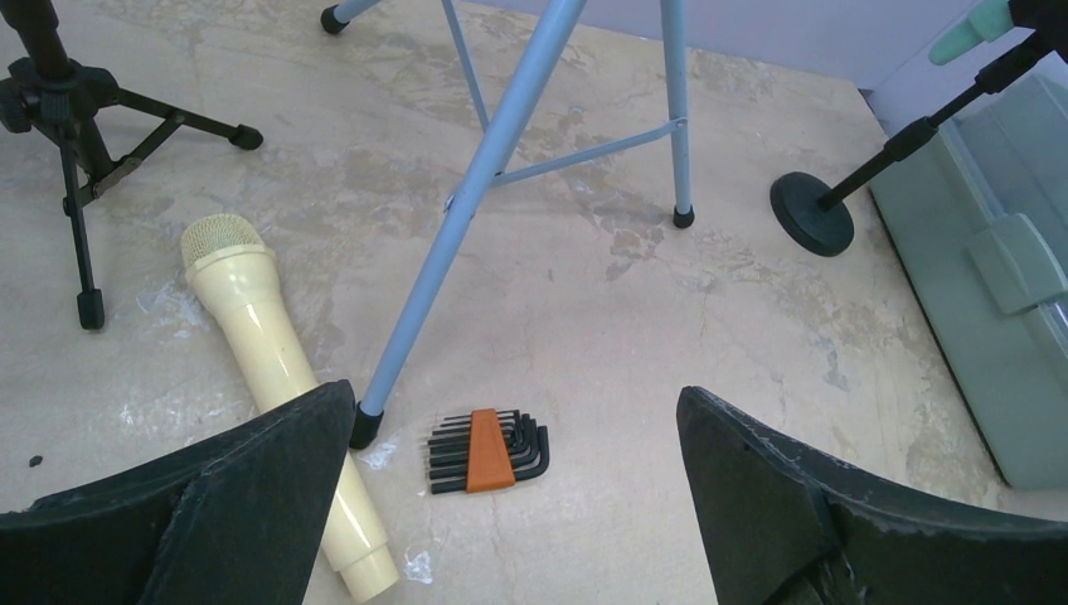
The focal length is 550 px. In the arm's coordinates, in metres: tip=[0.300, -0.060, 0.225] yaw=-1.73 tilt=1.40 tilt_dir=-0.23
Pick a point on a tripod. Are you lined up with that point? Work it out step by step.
Tripod: at (57, 91)
Going straight down, the gripper lands at: (396, 524)
Gap right in the picture ≈ -0.201 m
Gap up in the picture ≈ 0.169 m
Picture right, in the arm's axes = (cos(yaw), sin(yaw)) = (cos(-1.73), sin(-1.73)) = (-0.159, -0.987)
Picture up, in the arm's axes = (-sin(yaw), cos(yaw)) = (0.987, -0.159)
Move = gap right × picture right + gap up × picture up = -0.201 × (-0.159, -0.987) + 0.169 × (0.987, -0.159) = (0.199, 0.172) m
New position = tip + move = (0.300, -0.060) + (0.199, 0.172) = (0.499, 0.112) m
Distance to move = √(0.199² + 0.172²) = 0.263 m
Lined up (within 0.02 m)? 0.263 ≥ 0.02, so no
